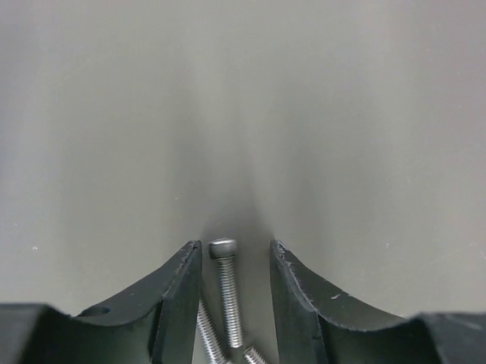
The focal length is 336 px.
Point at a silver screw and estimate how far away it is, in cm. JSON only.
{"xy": [228, 295], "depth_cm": 15.0}
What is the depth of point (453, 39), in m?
0.148
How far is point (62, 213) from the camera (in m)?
0.162
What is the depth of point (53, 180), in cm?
16.3
